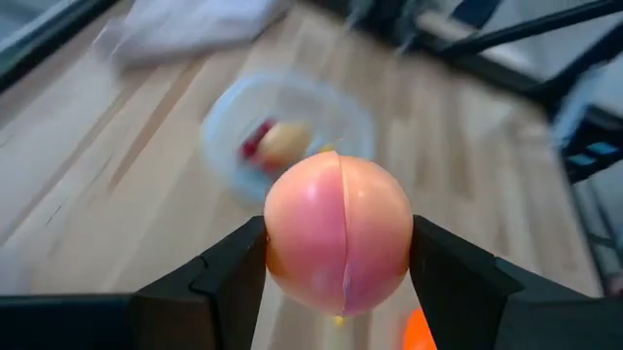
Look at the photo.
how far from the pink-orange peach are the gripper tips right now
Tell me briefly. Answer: My estimate: 2.0 cm.
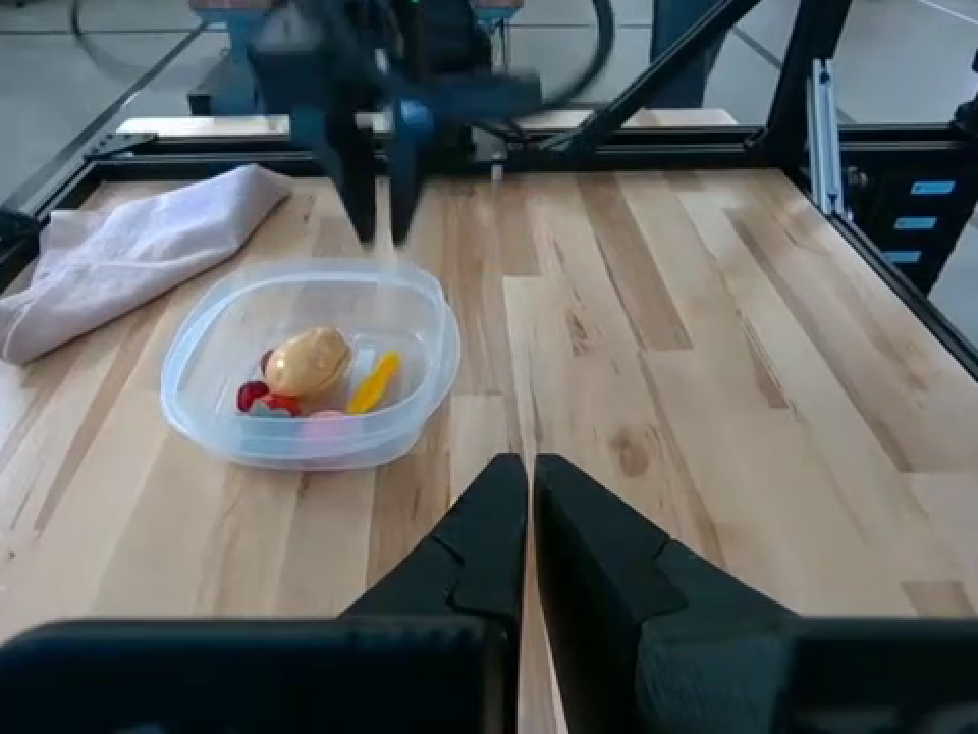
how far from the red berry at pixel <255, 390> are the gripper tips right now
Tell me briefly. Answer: My estimate: 34.5 cm.
